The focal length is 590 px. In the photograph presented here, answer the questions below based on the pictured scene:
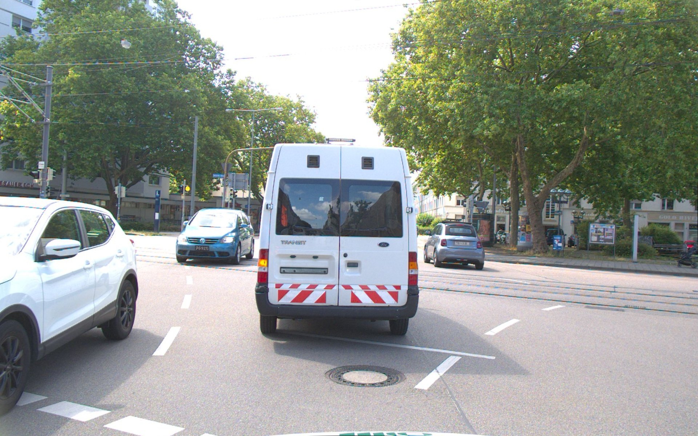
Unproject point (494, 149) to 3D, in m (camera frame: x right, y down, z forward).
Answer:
(10.25, -4.54, 43.13)

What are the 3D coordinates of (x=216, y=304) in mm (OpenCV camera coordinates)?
(-2268, 1412, 9648)

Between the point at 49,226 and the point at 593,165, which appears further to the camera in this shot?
the point at 593,165

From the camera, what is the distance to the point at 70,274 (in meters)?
5.30

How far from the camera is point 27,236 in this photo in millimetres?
7031

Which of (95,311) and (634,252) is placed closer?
(95,311)

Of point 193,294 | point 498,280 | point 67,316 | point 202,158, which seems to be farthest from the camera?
point 202,158

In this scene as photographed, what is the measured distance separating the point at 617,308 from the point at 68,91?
4519 cm

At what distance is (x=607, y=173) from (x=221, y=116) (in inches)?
1413

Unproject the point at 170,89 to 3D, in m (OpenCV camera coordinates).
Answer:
(-15.56, -10.08, 49.62)

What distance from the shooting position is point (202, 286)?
11.8 metres

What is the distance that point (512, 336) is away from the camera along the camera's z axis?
7777 millimetres

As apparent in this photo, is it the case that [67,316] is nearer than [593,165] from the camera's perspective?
Yes

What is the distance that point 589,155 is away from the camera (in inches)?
1714

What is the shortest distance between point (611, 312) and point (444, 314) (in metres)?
3.26

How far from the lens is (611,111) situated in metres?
32.4

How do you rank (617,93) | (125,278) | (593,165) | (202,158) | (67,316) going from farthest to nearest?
1. (202,158)
2. (593,165)
3. (617,93)
4. (125,278)
5. (67,316)

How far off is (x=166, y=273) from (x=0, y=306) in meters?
9.85

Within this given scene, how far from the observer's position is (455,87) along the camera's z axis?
3120cm

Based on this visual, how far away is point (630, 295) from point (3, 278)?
12.5m

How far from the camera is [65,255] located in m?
5.24

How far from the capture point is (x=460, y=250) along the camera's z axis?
19485 millimetres

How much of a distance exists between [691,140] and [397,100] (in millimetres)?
17997
